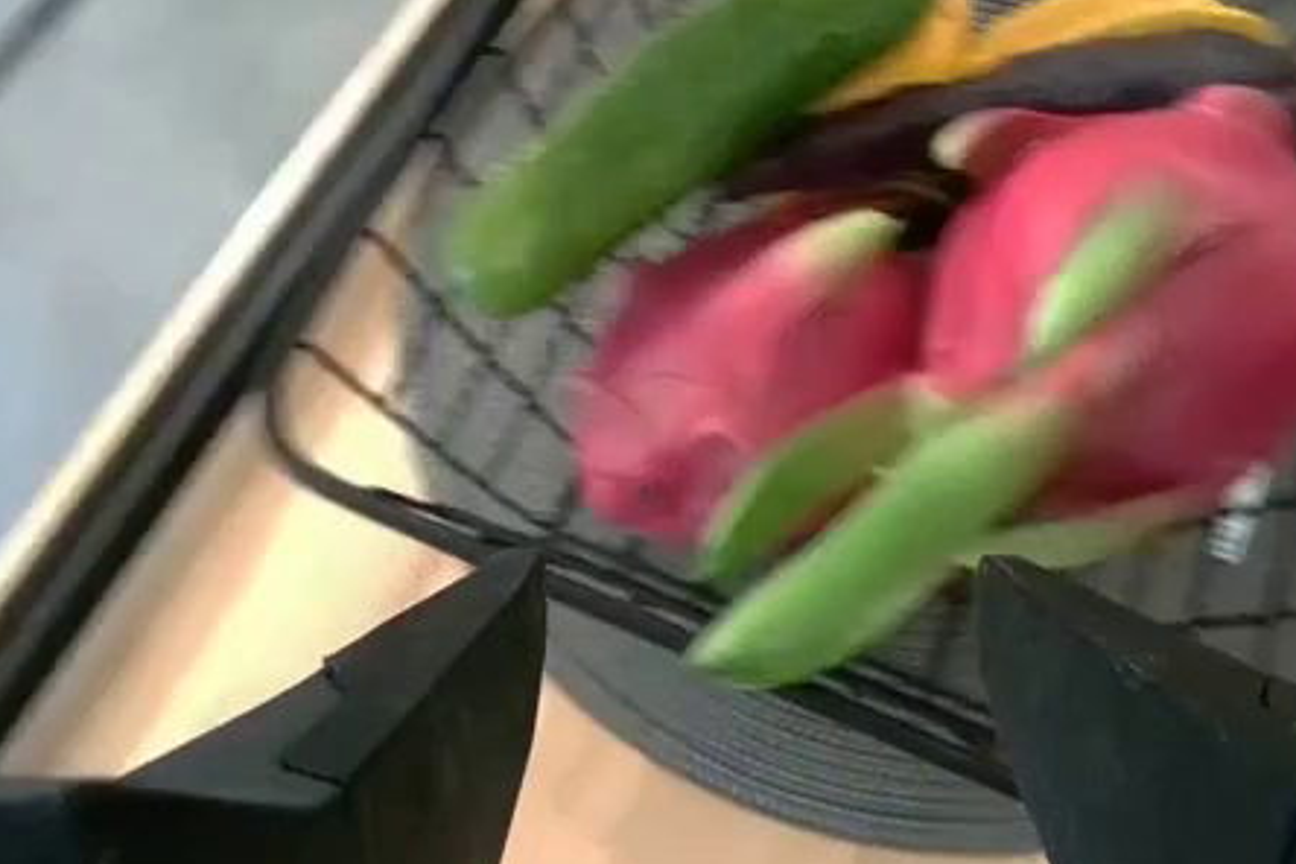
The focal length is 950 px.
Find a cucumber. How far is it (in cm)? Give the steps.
Pixel: (728, 74)
Endpoints: (652, 41), (741, 159)
Apparent size = √((741 − 652)² + (159 − 41)²) = 148 px
Physical size ≈ 3.6 cm
Depth = focal length × physical size ÷ apparent size = 950 × 3.6 ÷ 148 = 23.1 cm
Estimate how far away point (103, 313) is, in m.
1.40
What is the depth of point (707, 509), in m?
0.24
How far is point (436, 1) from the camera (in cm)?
36.9
